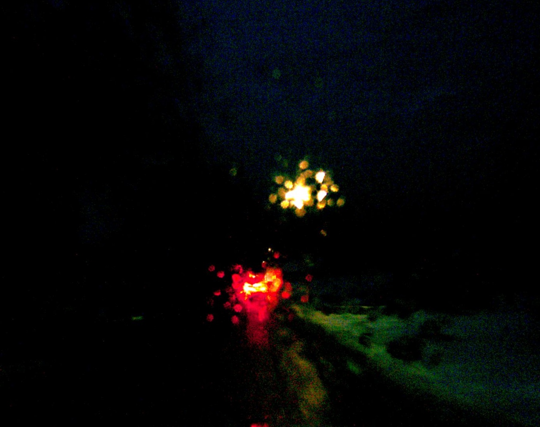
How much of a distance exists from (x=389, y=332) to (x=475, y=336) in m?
1.92

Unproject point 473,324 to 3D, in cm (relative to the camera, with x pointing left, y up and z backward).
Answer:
(-584, -311, -1090)

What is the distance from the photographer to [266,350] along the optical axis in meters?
8.03

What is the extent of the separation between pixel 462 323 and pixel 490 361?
17.6 ft

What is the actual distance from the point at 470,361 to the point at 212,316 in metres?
12.4

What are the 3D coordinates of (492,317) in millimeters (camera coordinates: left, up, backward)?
(-7003, -3207, -11962)

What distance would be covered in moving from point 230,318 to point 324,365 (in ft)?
29.7

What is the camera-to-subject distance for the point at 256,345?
8.60 m

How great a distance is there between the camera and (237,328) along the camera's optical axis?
1194 cm

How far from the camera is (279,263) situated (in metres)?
72.0

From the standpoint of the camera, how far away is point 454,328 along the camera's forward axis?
984cm

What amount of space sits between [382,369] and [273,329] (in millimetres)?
6087

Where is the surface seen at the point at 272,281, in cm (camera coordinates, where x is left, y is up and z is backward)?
(-46, -1256, -7150)

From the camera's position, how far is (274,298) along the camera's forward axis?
7098 cm

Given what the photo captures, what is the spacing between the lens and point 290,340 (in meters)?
9.35

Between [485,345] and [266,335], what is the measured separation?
5.46 meters

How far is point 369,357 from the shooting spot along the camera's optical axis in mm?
6958

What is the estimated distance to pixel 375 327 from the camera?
1113cm
